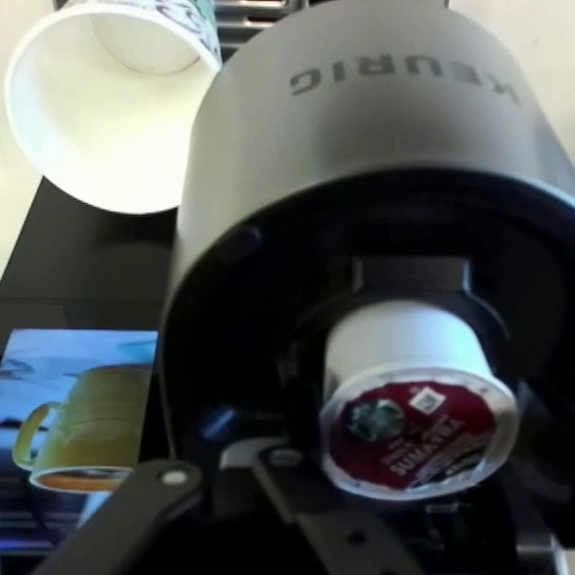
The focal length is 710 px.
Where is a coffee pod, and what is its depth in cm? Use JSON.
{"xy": [421, 406], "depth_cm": 14.7}
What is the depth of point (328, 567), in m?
0.089
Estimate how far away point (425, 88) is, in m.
0.166
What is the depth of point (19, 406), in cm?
24.9
